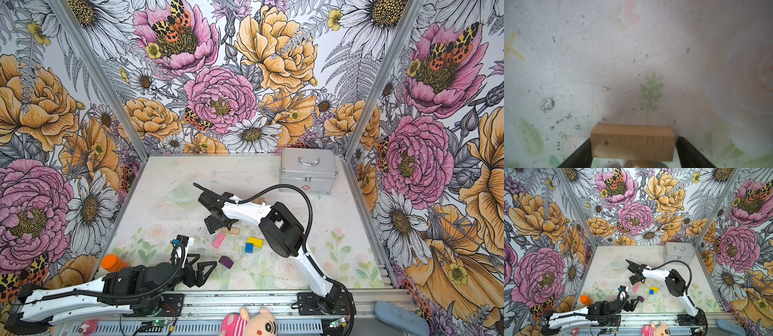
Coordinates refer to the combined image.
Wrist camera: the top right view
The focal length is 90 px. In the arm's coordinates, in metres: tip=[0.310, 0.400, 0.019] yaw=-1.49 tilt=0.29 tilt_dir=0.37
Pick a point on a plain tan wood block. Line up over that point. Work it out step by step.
Plain tan wood block: at (633, 141)
Where the gripper would land: (635, 142)
Gap right in the image ≈ -0.001 m
Gap up in the image ≈ 0.008 m
Image right, in the arm's axes = (cos(yaw), sin(yaw)) = (cos(-1.49), sin(-1.49)) = (0.081, -0.997)
Image up, in the arm's axes = (-sin(yaw), cos(yaw)) = (0.997, 0.081)
Move = gap right × image right + gap up × image up = -0.001 × (0.081, -0.997) + 0.008 × (0.997, 0.081) = (0.008, 0.002) m
New position = tip + move = (0.310, 0.400) + (0.008, 0.002) = (0.318, 0.402) m
Length of the move = √(0.008² + 0.002²) = 0.008 m
Already lined up (within 0.02 m)? 0.008 < 0.02, so yes
